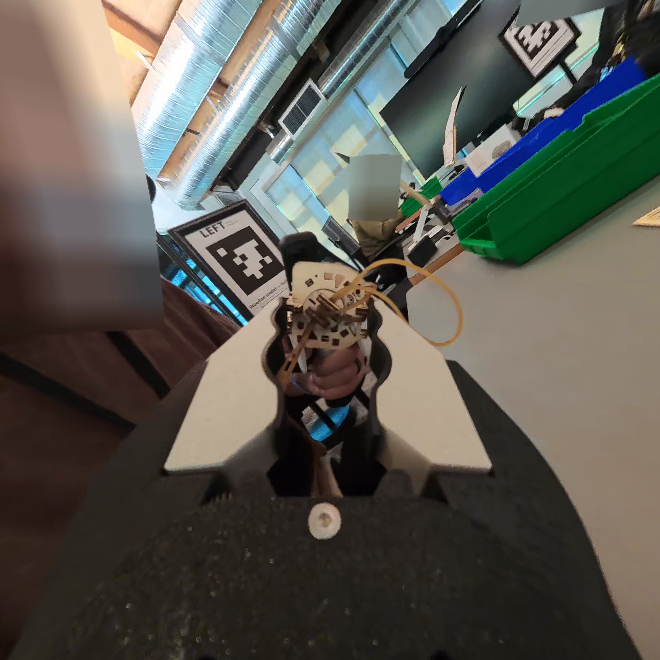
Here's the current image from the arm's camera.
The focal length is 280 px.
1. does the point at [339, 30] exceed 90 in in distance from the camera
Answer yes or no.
yes
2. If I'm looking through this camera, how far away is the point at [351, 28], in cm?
381.9
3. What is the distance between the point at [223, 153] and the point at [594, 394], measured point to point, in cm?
414.3
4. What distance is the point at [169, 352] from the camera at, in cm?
33.3
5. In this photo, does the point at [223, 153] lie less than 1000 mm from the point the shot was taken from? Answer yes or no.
no
